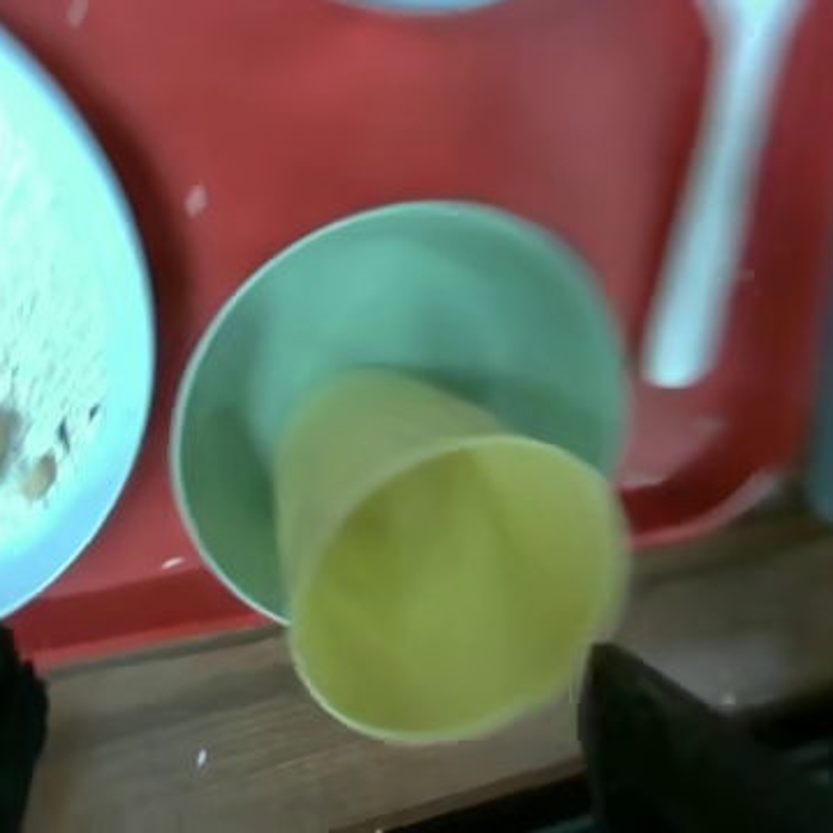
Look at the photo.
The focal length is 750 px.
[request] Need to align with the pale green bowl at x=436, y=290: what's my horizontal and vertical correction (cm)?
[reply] 3.7 to the right, then 1.0 up
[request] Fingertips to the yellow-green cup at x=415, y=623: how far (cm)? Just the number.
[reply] 10.2
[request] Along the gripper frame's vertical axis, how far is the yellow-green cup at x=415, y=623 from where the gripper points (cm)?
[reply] 5.9 down
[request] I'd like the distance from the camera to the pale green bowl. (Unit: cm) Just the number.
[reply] 21.8
